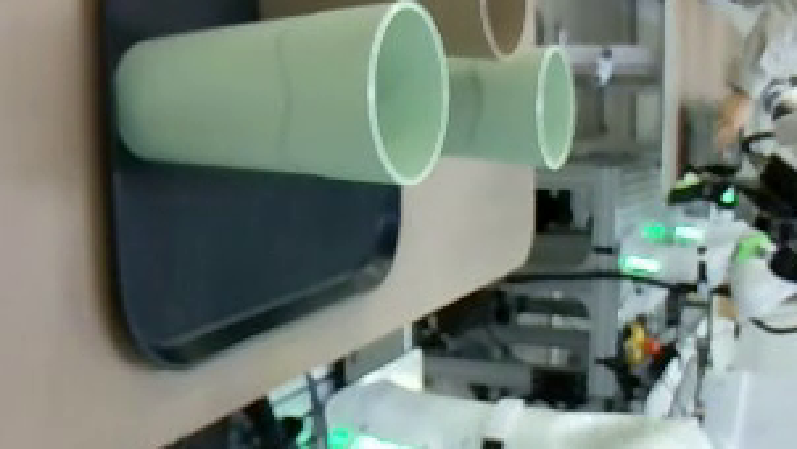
Operator: If someone slid the pale mint green tapered tumbler @ [333, 93] over to the tray @ [223, 257], would it travel up or down in the frame?
Robot: Down
Operator: Is the pale mint green tapered tumbler @ [333, 93] too wide to fit in a gripper that opens to 0.04 meters? Answer yes or no.
Robot: Yes
